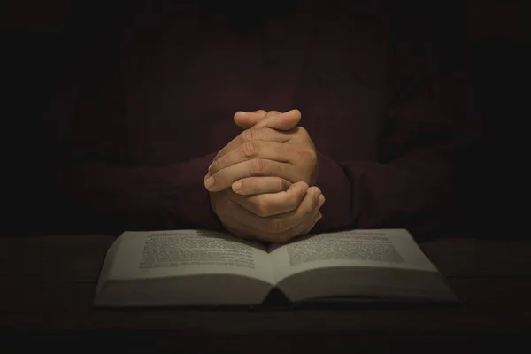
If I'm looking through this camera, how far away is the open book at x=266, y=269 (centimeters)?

Around 84.9 cm.

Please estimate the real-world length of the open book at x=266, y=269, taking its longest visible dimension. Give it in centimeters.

Around 27.5 cm.

